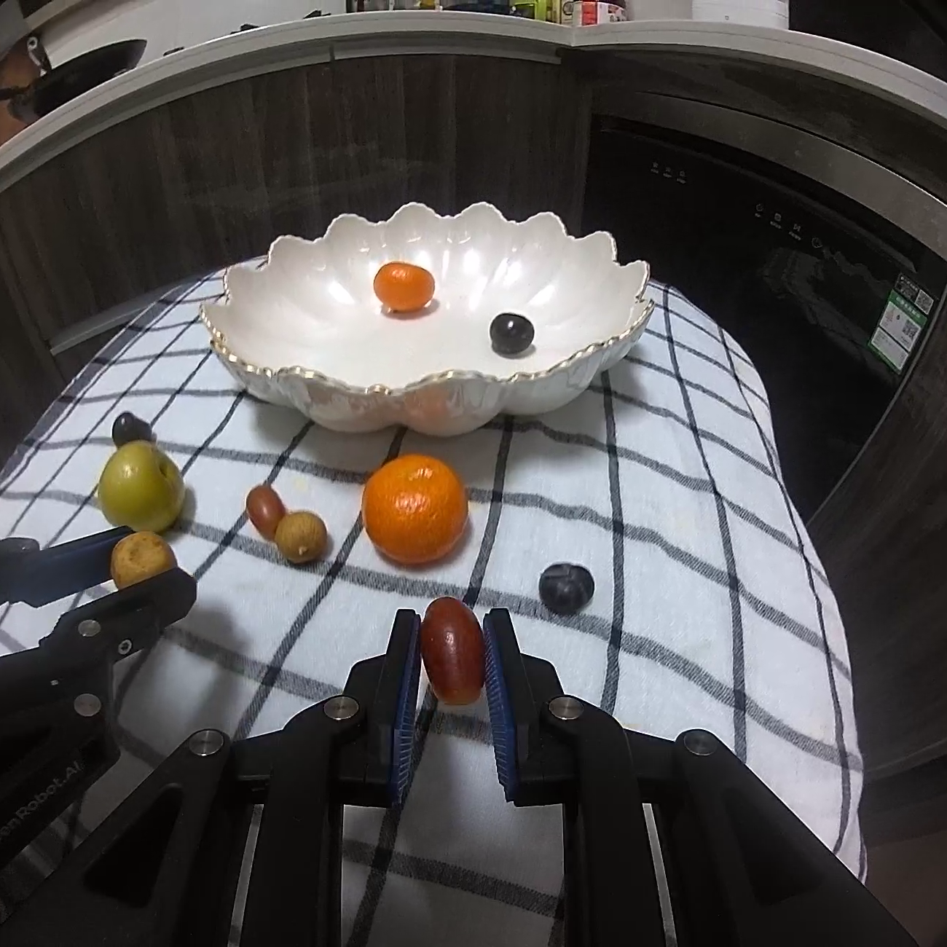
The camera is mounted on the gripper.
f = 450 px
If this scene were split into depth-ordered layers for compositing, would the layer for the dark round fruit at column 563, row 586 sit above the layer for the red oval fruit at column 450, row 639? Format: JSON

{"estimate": "no"}

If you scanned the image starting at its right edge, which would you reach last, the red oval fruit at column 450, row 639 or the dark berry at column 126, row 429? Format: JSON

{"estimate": "the dark berry"}

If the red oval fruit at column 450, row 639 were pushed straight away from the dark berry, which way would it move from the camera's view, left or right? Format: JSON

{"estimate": "right"}

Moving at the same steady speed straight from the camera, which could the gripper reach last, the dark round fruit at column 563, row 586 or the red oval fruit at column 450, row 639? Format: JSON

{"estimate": "the dark round fruit"}

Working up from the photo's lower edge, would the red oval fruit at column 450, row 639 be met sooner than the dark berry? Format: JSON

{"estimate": "yes"}

